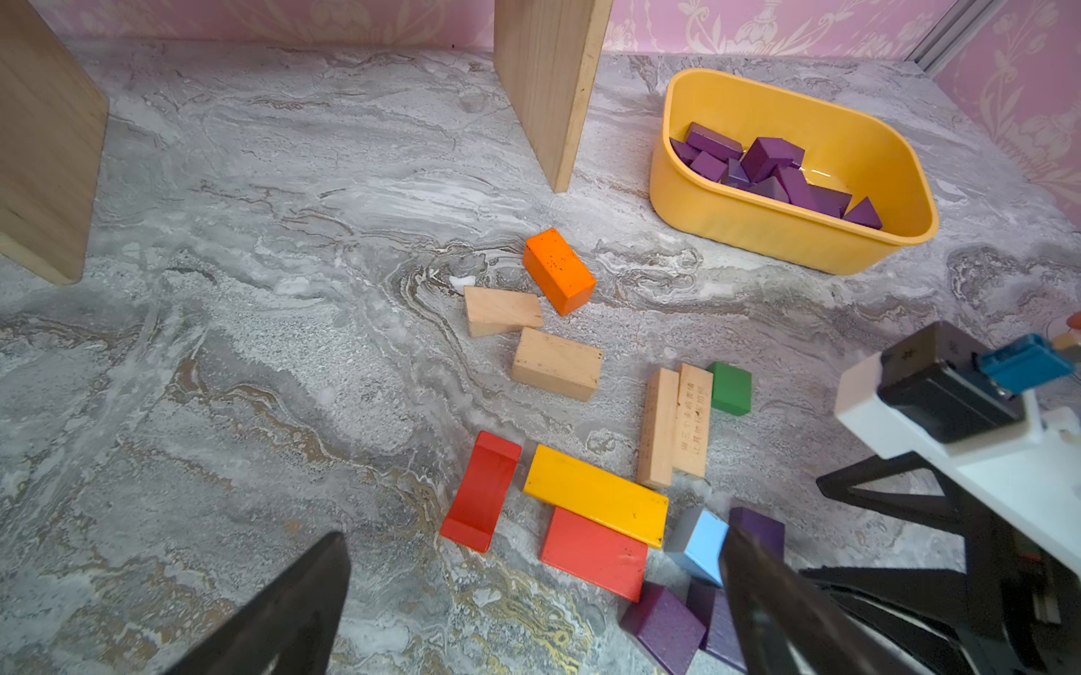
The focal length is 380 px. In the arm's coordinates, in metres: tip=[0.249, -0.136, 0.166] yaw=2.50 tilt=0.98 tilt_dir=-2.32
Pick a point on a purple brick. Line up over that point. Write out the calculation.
Purple brick: at (662, 624)
Where the gripper would land: (498, 549)
Error right in the image ≈ 0.087 m
Error up in the image ≈ -0.034 m
Image right, in the arm's axes = (cos(yaw), sin(yaw)) = (cos(2.50), sin(2.50)) = (-0.801, 0.598)
Image up, in the arm's axes = (-sin(yaw), cos(yaw)) = (-0.598, -0.801)
Move = error right × image right + error up × image up = 0.087 × (-0.801, 0.598) + (-0.034) × (-0.598, -0.801) = (-0.049, 0.079) m
New position = tip + move = (0.249, -0.136) + (-0.049, 0.079) = (0.200, -0.057) m
Distance to move = √((-0.049)² + 0.079²) = 0.093 m
Lined up to begin with (within 0.02 m)? 0.093 ≥ 0.02, so no
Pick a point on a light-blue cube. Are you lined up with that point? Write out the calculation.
Light-blue cube: at (692, 547)
Where the gripper would land: (498, 549)
Error right in the image ≈ 0.111 m
Error up in the image ≈ 0.000 m
Image right, in the arm's axes = (cos(yaw), sin(yaw)) = (cos(2.50), sin(2.50)) = (-0.801, 0.598)
Image up, in the arm's axes = (-sin(yaw), cos(yaw)) = (-0.598, -0.801)
Move = error right × image right + error up × image up = 0.111 × (-0.801, 0.598) + 0.000 × (-0.598, -0.801) = (-0.089, 0.066) m
New position = tip + move = (0.249, -0.136) + (-0.089, 0.066) = (0.160, -0.070) m
Distance to move = √((-0.089)² + 0.066²) = 0.111 m
Lined up (within 0.02 m)? 0.111 ≥ 0.02, so no
